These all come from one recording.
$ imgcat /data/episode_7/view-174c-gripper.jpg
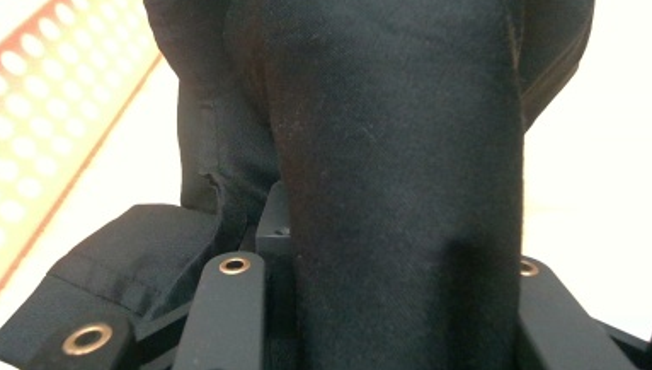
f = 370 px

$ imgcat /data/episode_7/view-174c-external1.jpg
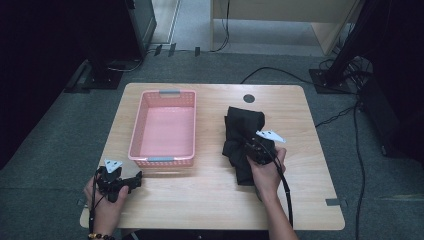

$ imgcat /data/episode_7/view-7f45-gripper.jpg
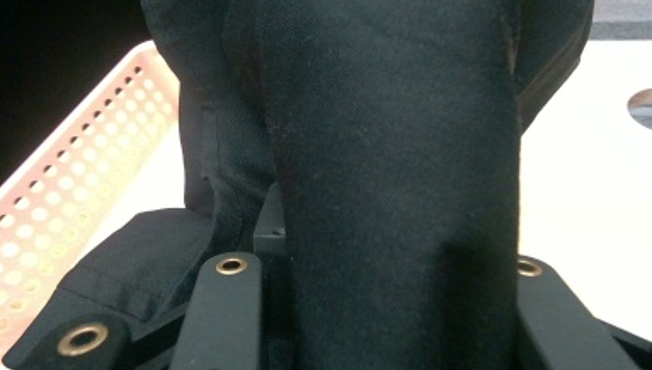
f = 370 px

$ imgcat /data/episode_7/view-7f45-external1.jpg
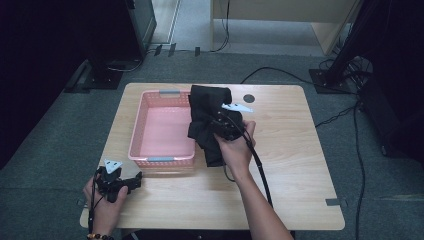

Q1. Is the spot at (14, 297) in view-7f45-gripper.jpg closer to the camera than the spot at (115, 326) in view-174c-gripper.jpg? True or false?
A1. false

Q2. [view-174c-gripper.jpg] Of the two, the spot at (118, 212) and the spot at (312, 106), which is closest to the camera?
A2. spot at (312, 106)

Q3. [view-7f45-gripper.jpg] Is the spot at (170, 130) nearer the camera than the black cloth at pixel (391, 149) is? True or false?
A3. false

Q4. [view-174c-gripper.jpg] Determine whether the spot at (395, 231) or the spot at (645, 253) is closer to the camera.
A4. spot at (395, 231)

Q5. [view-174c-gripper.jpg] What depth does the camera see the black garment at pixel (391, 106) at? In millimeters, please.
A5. 58

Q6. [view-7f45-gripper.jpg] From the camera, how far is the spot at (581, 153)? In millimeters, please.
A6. 262

